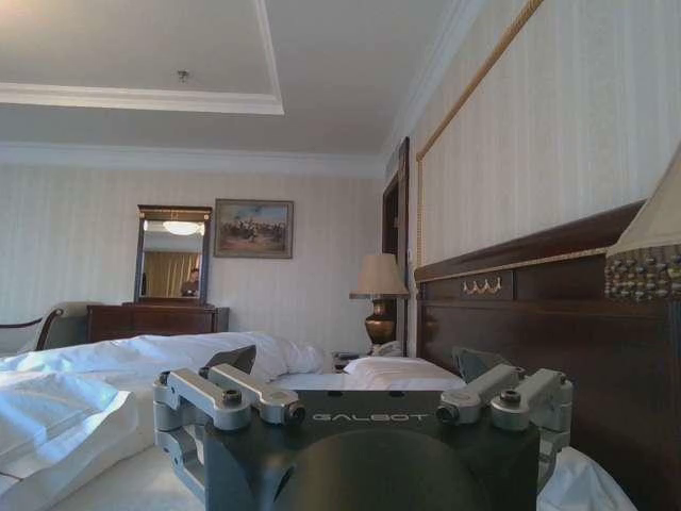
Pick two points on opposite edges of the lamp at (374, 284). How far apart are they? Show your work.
Real size ≈ 53.2 cm
Opposite edges: (364, 257), (393, 330)
Size in pixels = sqrt((393 - 364)^2 + (330 - 257)^2) = 79 px
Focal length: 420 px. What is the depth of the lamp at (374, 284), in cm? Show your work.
Distance from the camera = focal length * real size / size in pixels = 420 * 53.2 / 79 = 282.8 cm
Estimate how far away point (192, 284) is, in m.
3.965
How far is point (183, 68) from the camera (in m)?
2.836
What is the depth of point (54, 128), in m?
3.616
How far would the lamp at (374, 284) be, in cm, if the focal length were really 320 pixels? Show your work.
Distance from the camera = focal length * real size / size in pixels = 320 * 53.2 / 79 = 215.5 cm
